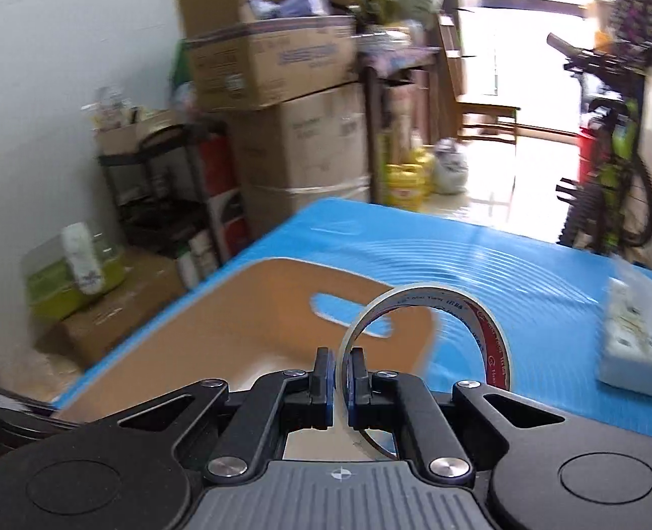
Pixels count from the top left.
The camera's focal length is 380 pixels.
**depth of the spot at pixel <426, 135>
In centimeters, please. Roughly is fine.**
around 199 centimeters

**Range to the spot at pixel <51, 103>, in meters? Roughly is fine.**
around 0.97 meters

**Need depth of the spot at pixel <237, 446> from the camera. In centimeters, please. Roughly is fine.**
around 6 centimeters

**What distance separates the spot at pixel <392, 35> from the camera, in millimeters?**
around 1288 millimeters

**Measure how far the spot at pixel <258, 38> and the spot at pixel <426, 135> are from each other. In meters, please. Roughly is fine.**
around 1.39 meters

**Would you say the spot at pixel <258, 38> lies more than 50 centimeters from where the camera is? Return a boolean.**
true

